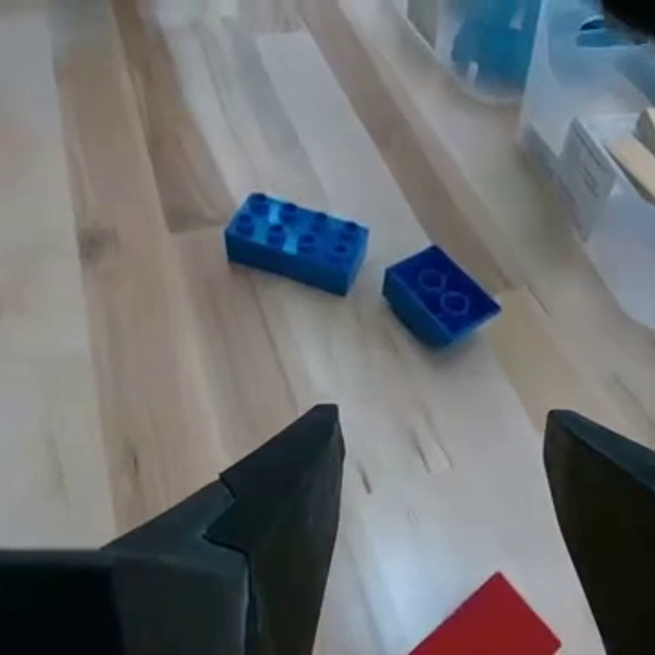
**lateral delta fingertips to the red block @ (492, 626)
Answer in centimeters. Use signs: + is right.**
2.1

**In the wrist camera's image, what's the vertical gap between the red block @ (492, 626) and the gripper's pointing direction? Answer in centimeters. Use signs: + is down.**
10.5

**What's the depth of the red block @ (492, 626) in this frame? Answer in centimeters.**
19.6

